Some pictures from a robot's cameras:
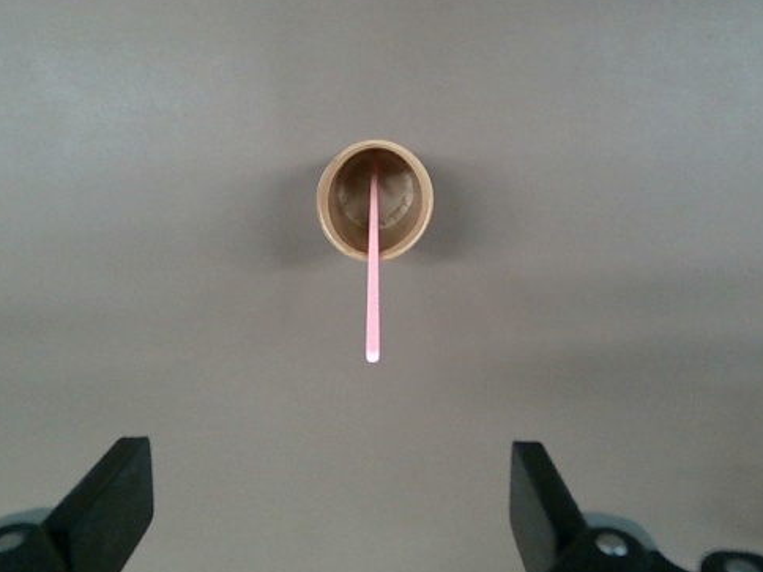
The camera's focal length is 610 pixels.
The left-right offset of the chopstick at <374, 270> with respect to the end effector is 1 centimeter right.
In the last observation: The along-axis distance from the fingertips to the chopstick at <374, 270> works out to 25 centimeters.
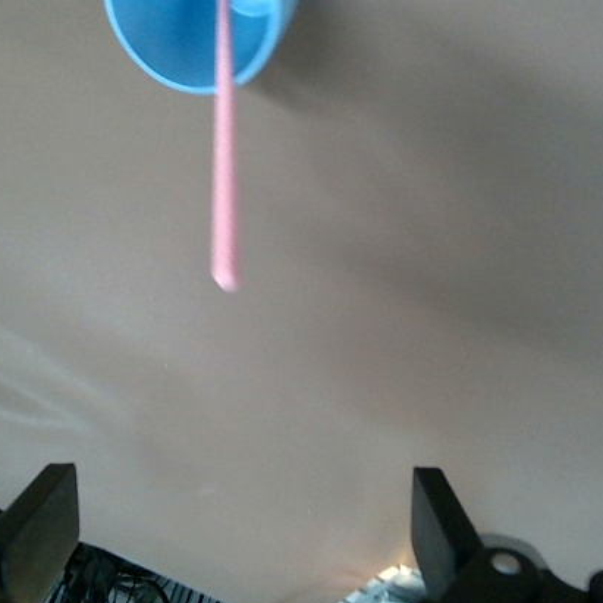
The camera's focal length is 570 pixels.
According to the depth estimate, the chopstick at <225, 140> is 24 centimeters from the camera.
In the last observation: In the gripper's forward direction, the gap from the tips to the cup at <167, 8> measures 16 centimeters.
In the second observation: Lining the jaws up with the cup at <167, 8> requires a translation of 5 centimeters left and 18 centimeters up.
